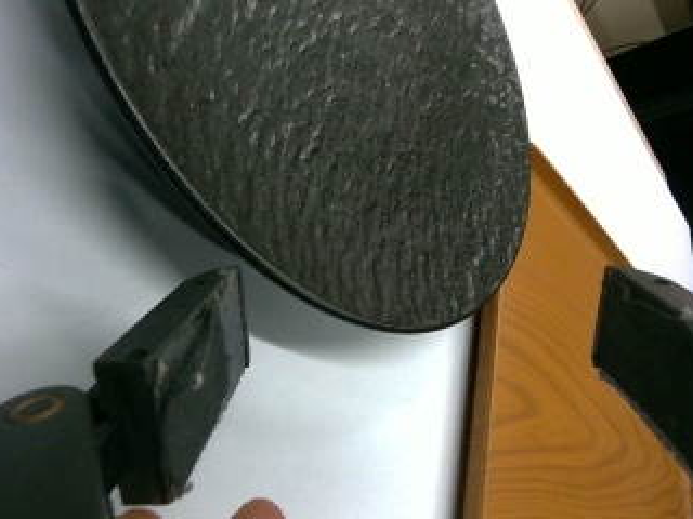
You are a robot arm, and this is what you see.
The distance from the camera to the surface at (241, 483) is 12.0 centimeters.
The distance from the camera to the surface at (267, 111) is 13.7 centimeters.
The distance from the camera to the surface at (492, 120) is 22.2 centimeters.
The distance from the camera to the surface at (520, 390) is 23.4 centimeters.
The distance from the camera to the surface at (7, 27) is 10.3 centimeters.
